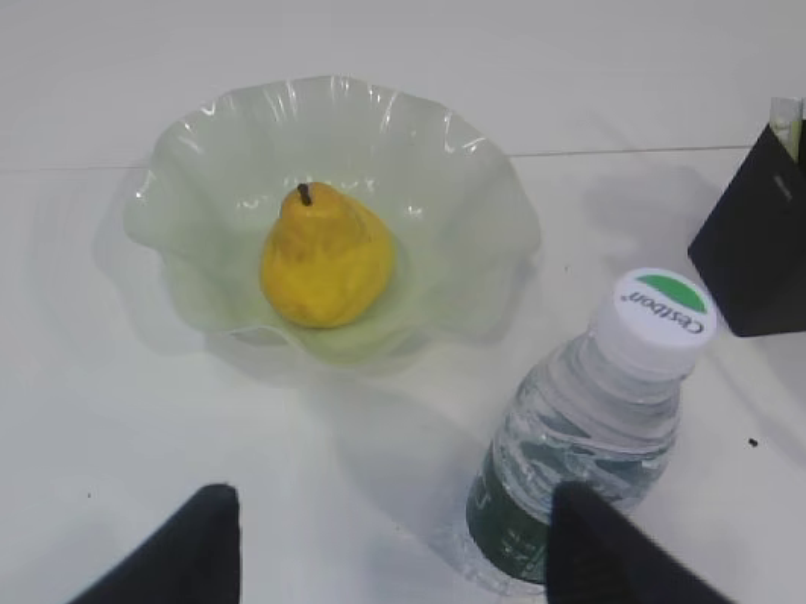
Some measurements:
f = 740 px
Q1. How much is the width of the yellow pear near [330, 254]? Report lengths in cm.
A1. 6.7 cm

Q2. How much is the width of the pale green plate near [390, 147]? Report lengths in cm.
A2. 20.6 cm

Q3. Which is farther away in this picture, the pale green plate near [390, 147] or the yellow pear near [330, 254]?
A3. the pale green plate

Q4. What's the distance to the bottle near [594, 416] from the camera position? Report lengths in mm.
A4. 241 mm

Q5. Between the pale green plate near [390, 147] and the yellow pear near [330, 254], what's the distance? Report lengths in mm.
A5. 126 mm

